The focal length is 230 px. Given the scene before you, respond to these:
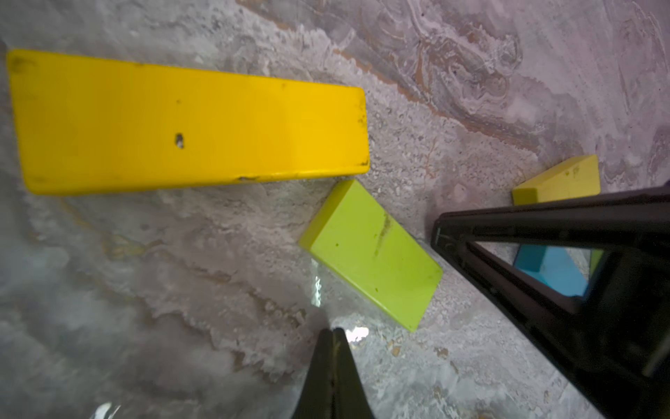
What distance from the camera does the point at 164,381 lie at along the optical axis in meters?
0.074

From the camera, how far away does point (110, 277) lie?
0.068 meters

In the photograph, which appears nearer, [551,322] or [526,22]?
[551,322]

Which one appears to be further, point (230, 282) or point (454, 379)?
point (454, 379)

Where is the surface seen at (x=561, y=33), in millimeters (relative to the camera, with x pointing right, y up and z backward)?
(177, 125, -180)

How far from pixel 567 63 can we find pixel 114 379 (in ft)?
1.034

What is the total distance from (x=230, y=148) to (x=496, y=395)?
7.98 inches

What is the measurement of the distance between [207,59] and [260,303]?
0.081 metres

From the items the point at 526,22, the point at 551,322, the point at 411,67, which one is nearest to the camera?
the point at 551,322

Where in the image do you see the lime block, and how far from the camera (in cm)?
[373, 254], 8.9 cm

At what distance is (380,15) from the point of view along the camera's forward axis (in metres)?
0.108

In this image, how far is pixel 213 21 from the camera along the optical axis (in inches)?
3.11

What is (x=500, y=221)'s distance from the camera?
93 mm

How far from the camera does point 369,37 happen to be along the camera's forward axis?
0.347 feet

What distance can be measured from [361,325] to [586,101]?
26.2cm

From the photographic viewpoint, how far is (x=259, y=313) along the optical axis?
0.086 m

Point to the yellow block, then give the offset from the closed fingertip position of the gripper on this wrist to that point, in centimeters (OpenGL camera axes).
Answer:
[188, 123], offset (-3.9, 7.1, 3.2)

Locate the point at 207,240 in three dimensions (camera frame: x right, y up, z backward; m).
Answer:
(-0.042, -0.011, -0.079)

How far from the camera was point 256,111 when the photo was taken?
71mm
